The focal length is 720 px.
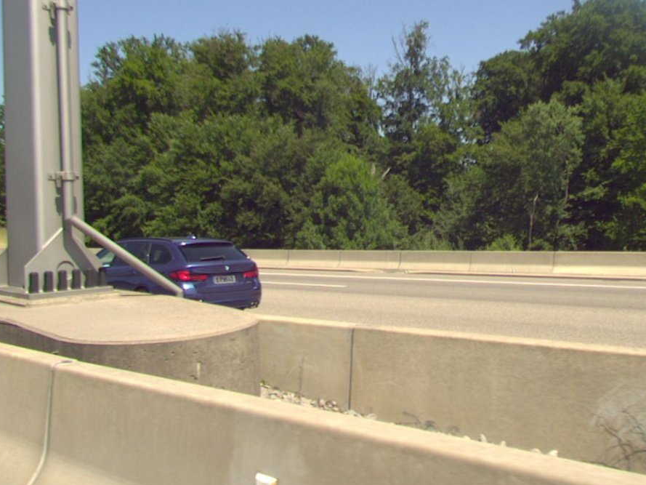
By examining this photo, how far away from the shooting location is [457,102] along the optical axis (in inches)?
3035

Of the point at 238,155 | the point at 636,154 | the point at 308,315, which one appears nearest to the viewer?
the point at 308,315

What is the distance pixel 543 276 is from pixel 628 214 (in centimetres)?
3222

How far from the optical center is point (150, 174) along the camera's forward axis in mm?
78856

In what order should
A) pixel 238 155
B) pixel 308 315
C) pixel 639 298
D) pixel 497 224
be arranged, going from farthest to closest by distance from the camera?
pixel 238 155 > pixel 497 224 > pixel 639 298 > pixel 308 315

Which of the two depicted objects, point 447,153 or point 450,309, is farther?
point 447,153

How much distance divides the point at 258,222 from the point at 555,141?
2489 cm

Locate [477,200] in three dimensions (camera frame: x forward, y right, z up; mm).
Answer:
(60496, 13076, 3477)

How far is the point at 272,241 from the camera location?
33.3ft

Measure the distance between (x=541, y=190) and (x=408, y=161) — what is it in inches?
978

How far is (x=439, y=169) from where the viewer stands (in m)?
77.5

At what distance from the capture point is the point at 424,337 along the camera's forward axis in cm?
1053

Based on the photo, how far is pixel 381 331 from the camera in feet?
36.7

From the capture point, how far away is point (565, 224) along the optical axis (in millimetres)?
54667

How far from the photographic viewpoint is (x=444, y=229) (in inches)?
2697

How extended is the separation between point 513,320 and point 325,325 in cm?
449

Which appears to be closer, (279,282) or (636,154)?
(279,282)

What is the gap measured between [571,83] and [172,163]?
3824cm

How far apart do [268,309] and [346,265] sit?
3.84 ft

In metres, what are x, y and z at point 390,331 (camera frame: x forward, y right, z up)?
(11.25, 1.06, -1.34)

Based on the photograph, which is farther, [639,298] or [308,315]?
[639,298]

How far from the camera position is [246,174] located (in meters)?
64.6

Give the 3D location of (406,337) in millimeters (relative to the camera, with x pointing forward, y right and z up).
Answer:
(10504, 1222, -1346)
